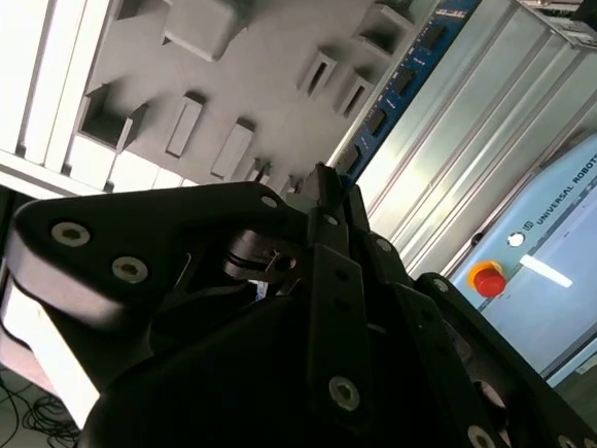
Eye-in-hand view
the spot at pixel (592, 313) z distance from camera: 0.466 m
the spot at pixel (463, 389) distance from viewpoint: 0.078 m
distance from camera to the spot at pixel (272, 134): 0.361 m
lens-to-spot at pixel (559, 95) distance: 0.359 m
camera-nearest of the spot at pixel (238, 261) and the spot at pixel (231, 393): the spot at pixel (231, 393)
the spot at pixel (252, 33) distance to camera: 0.320 m
